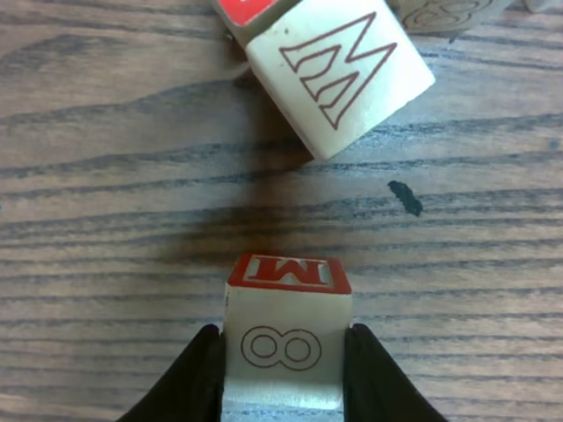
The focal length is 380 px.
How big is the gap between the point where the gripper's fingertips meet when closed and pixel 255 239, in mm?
35

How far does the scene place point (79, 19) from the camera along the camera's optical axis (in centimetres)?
11.0

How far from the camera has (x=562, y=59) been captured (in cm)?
10.8

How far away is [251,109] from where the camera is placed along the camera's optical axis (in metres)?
0.113

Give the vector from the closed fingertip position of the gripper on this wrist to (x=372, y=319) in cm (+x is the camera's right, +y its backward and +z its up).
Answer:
(3.1, -2.6, -0.1)

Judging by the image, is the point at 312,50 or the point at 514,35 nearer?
the point at 312,50

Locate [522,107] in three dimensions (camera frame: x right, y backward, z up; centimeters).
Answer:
(7.0, -11.0, 3.0)

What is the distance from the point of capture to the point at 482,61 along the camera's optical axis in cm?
10.8

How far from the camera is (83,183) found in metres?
0.117

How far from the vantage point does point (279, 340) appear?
87 millimetres

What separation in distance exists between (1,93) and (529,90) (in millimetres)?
156

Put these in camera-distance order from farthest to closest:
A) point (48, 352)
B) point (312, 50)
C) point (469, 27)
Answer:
1. point (48, 352)
2. point (469, 27)
3. point (312, 50)

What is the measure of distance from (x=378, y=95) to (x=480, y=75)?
0.048m

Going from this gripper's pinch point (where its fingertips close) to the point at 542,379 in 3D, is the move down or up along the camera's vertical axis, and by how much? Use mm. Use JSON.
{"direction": "down", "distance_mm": 21}

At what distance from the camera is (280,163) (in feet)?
0.377

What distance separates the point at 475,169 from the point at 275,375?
0.082 m

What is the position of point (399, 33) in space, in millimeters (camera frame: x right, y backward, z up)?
(25, -80, 38)

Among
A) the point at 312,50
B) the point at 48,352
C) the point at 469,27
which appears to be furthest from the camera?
the point at 48,352

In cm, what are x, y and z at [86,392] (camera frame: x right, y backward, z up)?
(-6.7, -12.9, -6.2)

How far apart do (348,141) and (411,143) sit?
0.037 meters

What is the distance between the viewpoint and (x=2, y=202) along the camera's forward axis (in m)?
0.119

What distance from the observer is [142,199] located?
118 mm

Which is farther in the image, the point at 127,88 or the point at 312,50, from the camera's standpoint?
the point at 127,88

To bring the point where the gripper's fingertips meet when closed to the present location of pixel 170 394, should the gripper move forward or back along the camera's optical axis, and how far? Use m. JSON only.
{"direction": "back", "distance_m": 0.033}

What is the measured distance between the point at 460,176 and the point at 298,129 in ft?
0.184

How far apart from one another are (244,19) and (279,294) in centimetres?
6.1

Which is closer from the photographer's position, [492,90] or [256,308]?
[256,308]
